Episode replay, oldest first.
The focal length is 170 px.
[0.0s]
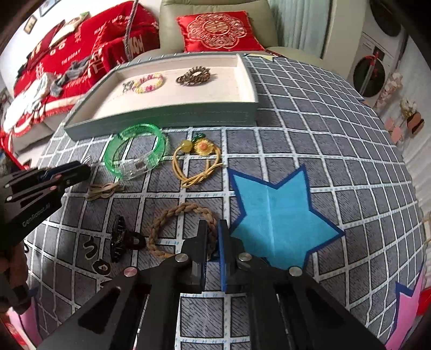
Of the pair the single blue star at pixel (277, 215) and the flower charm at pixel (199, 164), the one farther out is the flower charm.
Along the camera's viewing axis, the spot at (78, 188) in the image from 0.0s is 6.2 in out.
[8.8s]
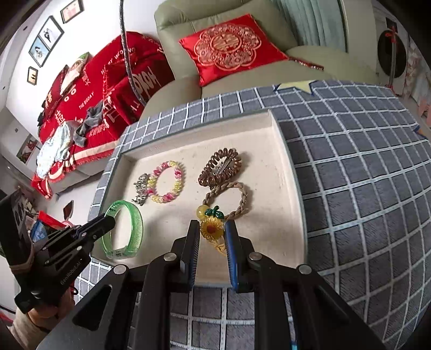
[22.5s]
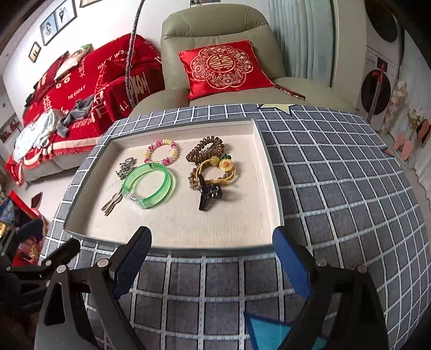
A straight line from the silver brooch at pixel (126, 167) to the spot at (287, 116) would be 13.4 in long.
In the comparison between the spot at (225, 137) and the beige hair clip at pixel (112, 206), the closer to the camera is the beige hair clip at pixel (112, 206).
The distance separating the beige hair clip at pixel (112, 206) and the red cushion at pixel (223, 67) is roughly 30.1 in.
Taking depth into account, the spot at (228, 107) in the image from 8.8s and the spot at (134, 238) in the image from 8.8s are 10.9 in apart.
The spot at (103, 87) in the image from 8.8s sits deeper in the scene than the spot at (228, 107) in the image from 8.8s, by 17.7 in.
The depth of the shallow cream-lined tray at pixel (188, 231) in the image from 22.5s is 7.2 in.
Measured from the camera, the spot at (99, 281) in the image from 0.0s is 4.3 in away.
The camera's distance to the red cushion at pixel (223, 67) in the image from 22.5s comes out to 25.7 in.
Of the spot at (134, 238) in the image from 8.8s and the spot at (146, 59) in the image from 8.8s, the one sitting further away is the spot at (146, 59) in the image from 8.8s.
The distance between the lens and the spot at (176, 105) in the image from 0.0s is 6.4 in.
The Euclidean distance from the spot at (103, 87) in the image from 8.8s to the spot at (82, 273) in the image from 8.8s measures 40.4 in.
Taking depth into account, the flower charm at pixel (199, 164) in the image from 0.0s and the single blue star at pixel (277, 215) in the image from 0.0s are 3.5 in apart.
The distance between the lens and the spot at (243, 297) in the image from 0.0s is 4.1 in.
